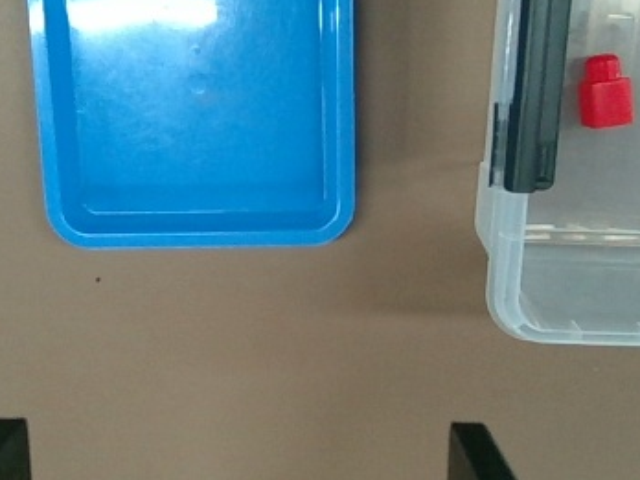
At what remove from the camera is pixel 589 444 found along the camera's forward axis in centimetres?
69.3

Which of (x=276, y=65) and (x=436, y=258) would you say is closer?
(x=276, y=65)

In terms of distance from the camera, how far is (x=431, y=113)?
611 millimetres

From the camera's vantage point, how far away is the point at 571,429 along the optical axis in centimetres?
68.9

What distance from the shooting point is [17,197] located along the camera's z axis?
622mm

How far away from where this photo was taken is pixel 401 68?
0.601 m

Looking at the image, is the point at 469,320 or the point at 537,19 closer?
the point at 537,19

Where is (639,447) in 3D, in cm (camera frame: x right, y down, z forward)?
(29.9, 19.4, 69.5)

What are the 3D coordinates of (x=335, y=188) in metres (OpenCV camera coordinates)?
(0.013, -0.044, 0.601)

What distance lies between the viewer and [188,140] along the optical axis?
0.612m

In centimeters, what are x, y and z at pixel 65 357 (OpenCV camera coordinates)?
(-23.8, 11.0, 66.1)

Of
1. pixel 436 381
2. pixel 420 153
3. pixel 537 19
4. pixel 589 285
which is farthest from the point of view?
pixel 436 381

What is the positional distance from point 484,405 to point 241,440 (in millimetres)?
230

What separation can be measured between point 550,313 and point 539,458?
24.6cm

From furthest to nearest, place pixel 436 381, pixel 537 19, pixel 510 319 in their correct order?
1. pixel 436 381
2. pixel 510 319
3. pixel 537 19

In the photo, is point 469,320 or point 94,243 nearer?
point 94,243

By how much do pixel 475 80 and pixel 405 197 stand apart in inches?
4.59

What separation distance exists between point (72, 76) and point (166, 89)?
0.267 ft

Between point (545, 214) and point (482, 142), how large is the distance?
8.4cm

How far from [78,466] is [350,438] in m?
0.264

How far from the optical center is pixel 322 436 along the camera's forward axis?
27.02 inches

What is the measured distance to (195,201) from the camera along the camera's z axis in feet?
2.053

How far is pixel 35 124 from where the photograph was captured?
606 millimetres
